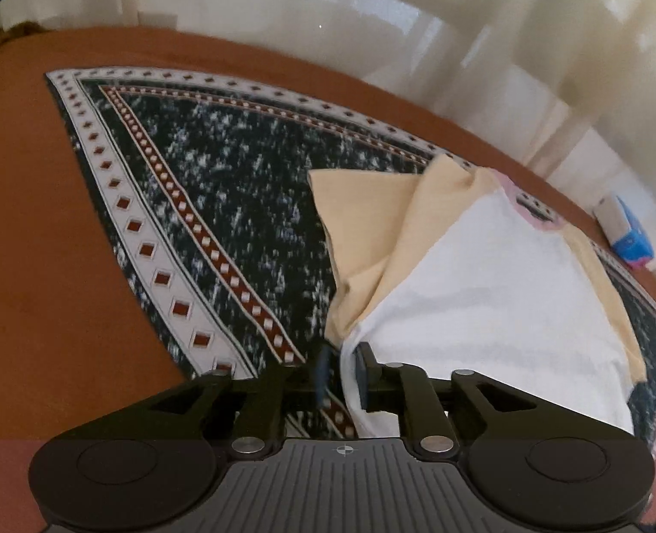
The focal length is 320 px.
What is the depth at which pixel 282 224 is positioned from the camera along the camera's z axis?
0.201 m

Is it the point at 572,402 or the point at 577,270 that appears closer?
the point at 572,402

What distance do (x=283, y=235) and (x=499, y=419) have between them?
6.29 inches

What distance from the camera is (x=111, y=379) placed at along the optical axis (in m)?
0.128

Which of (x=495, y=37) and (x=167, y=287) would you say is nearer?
(x=167, y=287)

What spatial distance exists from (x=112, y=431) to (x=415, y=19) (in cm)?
40.5

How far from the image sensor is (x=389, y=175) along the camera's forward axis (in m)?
0.249

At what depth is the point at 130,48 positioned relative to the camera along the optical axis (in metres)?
0.257

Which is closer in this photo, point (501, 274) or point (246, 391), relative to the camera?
point (246, 391)

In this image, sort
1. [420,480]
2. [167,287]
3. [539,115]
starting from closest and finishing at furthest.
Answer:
[420,480], [167,287], [539,115]

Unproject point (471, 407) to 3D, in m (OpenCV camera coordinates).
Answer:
(0.037, 0.037, 0.073)

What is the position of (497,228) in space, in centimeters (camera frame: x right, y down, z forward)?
(14.6, -3.4, 25.4)

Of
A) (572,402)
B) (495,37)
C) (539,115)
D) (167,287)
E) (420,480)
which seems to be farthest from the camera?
(539,115)

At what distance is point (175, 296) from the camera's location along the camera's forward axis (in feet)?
0.521

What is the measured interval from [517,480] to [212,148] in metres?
0.242

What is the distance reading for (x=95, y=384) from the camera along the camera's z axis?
0.406 ft

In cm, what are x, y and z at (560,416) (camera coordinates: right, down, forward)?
(5.8, 3.8, 5.9)

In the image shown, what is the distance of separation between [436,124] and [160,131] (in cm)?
29.7

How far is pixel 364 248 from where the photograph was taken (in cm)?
20.7

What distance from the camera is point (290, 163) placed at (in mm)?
228

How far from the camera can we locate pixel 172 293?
0.159 meters

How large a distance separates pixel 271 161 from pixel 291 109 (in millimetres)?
72

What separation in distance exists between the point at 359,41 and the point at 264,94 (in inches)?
5.98
